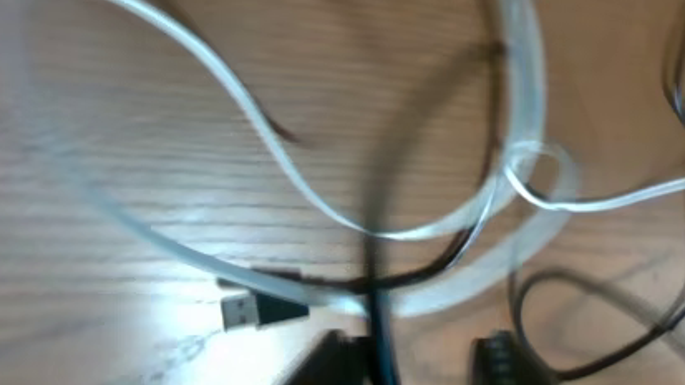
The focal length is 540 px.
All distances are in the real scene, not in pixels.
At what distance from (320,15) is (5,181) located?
0.377ft

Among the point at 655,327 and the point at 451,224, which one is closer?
the point at 451,224

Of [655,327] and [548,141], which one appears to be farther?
[655,327]

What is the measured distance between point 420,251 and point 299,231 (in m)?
0.059

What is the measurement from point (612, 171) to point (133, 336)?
9.28 inches

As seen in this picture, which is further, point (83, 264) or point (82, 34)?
point (83, 264)

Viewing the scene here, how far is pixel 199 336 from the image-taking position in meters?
0.229

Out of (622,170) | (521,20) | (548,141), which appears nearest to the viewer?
(521,20)

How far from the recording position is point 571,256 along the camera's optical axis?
0.281m

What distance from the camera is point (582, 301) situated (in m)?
0.298

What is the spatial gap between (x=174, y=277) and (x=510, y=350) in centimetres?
16.1

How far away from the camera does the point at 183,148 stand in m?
0.198

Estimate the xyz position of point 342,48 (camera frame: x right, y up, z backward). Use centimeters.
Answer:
(0.0, 5.4, -20.1)

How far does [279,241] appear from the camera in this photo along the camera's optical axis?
0.733 feet

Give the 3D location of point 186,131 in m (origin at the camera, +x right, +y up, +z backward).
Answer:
(-0.053, 0.021, -0.196)

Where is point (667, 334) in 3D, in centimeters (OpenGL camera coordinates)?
(22.0, -9.7, -34.0)

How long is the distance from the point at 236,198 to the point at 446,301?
0.384 feet

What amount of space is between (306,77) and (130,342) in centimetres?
12.1

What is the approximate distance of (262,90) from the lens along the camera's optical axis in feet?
0.651

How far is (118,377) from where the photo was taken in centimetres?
22.5

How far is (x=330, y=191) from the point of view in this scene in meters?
0.222

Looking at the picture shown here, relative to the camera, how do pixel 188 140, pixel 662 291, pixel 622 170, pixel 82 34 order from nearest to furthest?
1. pixel 82 34
2. pixel 188 140
3. pixel 622 170
4. pixel 662 291

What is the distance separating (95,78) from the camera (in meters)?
0.182
